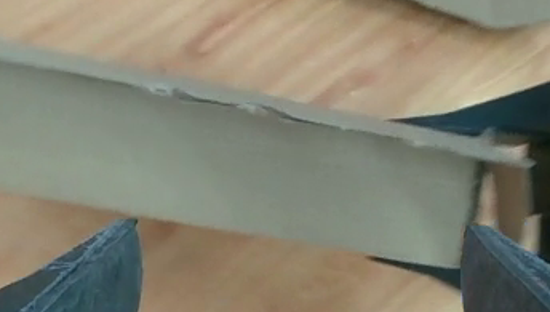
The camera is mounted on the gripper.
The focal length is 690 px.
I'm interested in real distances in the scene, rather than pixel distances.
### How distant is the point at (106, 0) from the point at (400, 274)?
30.0 centimetres.

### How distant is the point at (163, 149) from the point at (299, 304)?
21.4 centimetres.

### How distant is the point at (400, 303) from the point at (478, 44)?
22.1 centimetres.

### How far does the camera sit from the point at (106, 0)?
53.4 centimetres.

